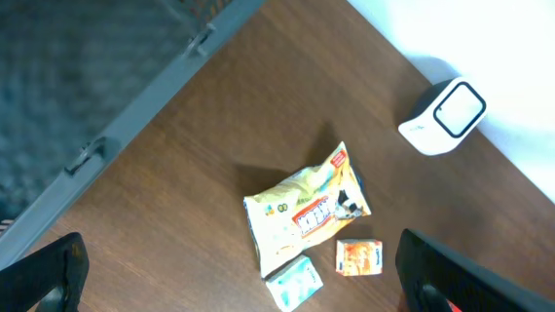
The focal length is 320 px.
The orange box is how far from the camera? I need it in centimeters. 52.4 cm
Looking at the picture, what's the actual width of the orange box? I need it in centimeters. 5.7 cm
